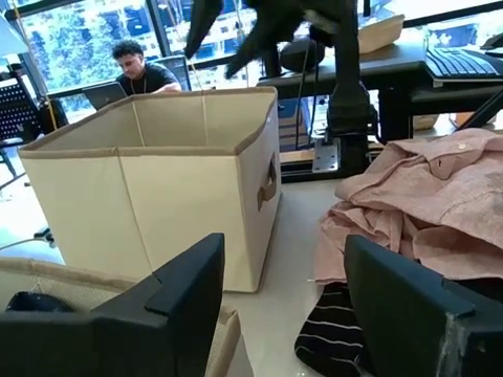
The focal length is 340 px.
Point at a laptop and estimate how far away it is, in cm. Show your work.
Position in the image: (102, 94)
Edges: (89, 100), (121, 85)
Apparent span = sqrt((121 - 89)^2 + (100 - 85)^2) = 35 px
True span: about 26.3 cm
Distance = focal length * true span / apparent span = 340 * 26.3 / 35 = 255.5 cm
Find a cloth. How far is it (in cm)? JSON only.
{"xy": [461, 199], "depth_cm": 38.9}
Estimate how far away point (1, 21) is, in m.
3.10
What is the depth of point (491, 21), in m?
3.07
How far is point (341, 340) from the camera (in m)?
0.34
